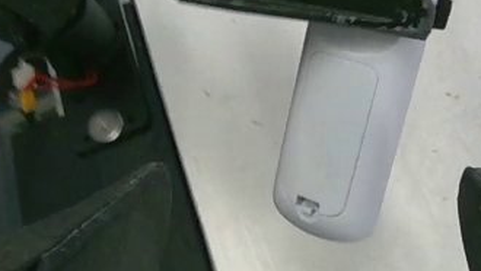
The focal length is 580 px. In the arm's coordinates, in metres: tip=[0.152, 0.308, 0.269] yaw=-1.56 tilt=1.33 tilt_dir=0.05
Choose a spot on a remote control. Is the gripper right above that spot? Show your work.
Remote control: pixel (363, 95)
Spot straight below the gripper: (351, 244)
Offset right in the picture ≈ 0.009 m
Offset up in the picture ≈ 0.045 m
Picture right, in the arm's axes = (cos(yaw), sin(yaw)) = (cos(-1.56), sin(-1.56)) = (0.011, -1.000)
Picture up, in the arm's axes = (-sin(yaw), cos(yaw)) = (1.000, 0.011)
Move = offset right * picture right + offset up * picture up = 0.009 * (0.011, -1.000) + 0.045 * (1.000, 0.011) = (0.045, -0.009) m
New position = tip + move = (0.152, 0.308) + (0.045, -0.009) = (0.197, 0.299) m
Length of the move = sqrt(0.045^2 + (-0.009)^2) = 0.046 m
Lined up (within 0.02 m)? 0.046 >= 0.02, so no
